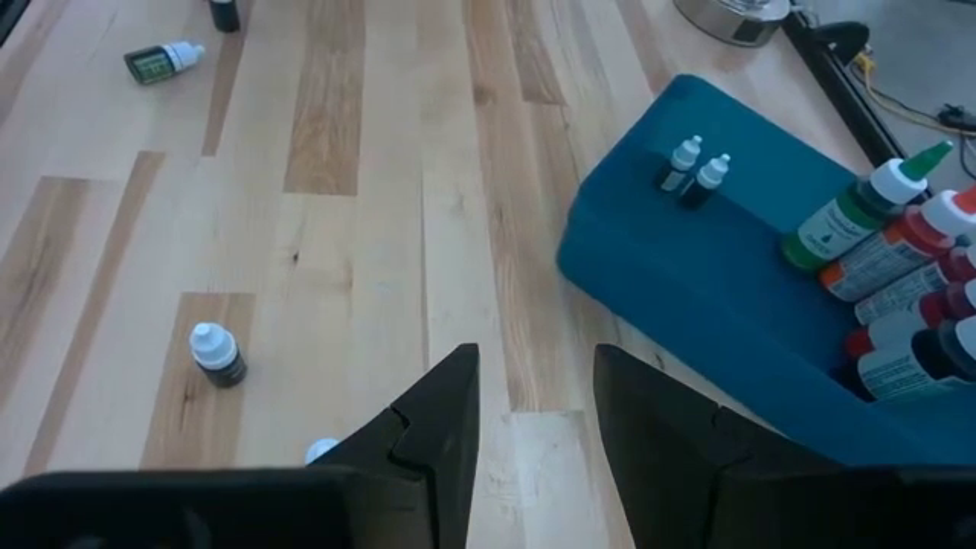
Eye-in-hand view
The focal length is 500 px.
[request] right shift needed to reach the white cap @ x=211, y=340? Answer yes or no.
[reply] No
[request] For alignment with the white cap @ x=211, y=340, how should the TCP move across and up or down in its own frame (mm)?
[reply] Left: 133 mm and down: 47 mm
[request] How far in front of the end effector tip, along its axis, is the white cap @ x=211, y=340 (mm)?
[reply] 98 mm
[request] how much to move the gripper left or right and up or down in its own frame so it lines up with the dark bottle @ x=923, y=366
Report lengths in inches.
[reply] Right: 9.1 in and down: 3.4 in
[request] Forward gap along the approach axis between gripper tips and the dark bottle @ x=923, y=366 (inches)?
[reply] 5.7 in
